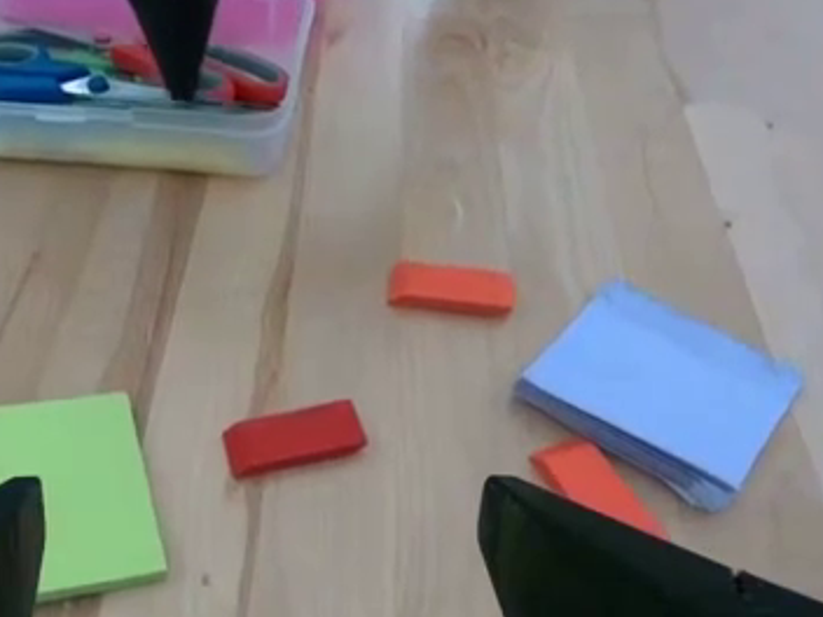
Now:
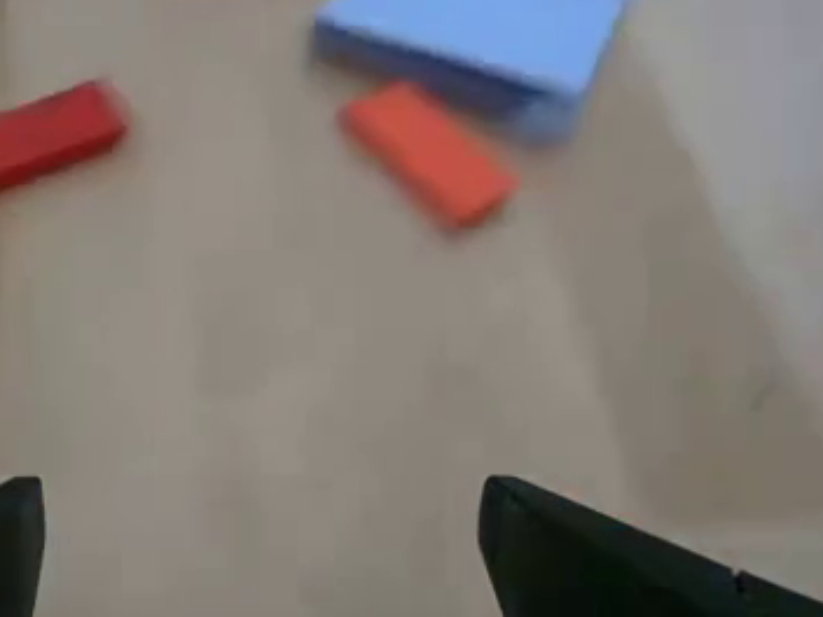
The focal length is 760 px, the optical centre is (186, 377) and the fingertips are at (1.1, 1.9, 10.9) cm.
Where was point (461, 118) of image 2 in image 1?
[637, 480]
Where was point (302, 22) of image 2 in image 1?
[509, 376]
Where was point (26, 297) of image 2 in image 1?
[275, 561]
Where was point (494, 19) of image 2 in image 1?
[672, 401]
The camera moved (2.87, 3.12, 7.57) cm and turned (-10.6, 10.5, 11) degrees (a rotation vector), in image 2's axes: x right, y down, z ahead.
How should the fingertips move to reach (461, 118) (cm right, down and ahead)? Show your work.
Match in image 1: (637, 480)
Lens distortion: small
Without the rotation = (637, 480) rotated by (10.6, -10.5, -11) degrees = (464, 269)
Disparity in y = 269 - 118 = 151 px
Pixels from centre = 269 - 377 = -108 px
Depth = (focal length · move down - pixels from centre · move ahead) / disparity = (760 · 3.12 - (-108) · 7.57) / 151 = (2371.2 - (-817.56)) / 151 = 3188.76 / 151 = 21.1 cm
Right of the camera = (x - centre x) · depth / focal length = (461 - 186) · 21.1 / 760 = 7.6 cm
Down from the camera = (y - centre y) · depth / focal length = (118 - 377) · 21.1 / 760 = -7.2 cm
Offset = (right, down, depth) - fingertips = (7.6, -7.2, 21.1) - (1.1, 1.9, 10.9) = (6.5, -9.1, 10.2) cm
Between the fingers? no
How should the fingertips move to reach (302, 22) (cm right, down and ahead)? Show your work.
Match in image 1: (509, 376)
Lens distortion: small
Without the rotation = (509, 376) rotated by (10.6, -10.5, -11) degrees = (342, 191)
Disparity in y = 191 - 22 = 169 px
Pixels from centre = 191 - 377 = -186 px
Depth = (focal length · move down - pixels from centre · move ahead) / disparity = (760 · 3.12 - (-186) · 7.57) / 169 = (2371.2 - (-1408.02)) / 169 = 3779.22 / 169 = 22.4 cm
Right of the camera ≈ 3.5 cm
Down from the camera ≈ -10.6 cm
Offset = (right, down, depth) - fingertips = (3.5, -10.6, 22.4) - (1.1, 1.9, 10.9) = (2.4, -12.5, 11.5) cm
Between the fingers? no
